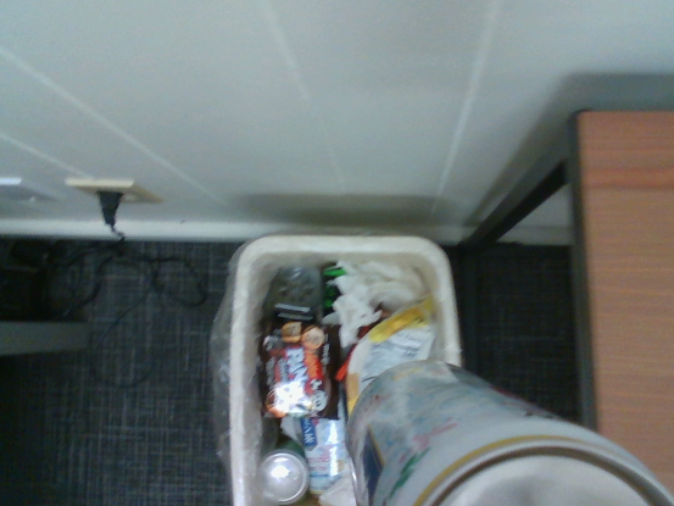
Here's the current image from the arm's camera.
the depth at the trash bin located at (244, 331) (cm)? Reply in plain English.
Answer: Along the camera's viewing axis, the trash bin located at (244, 331) is 65.9 cm out.
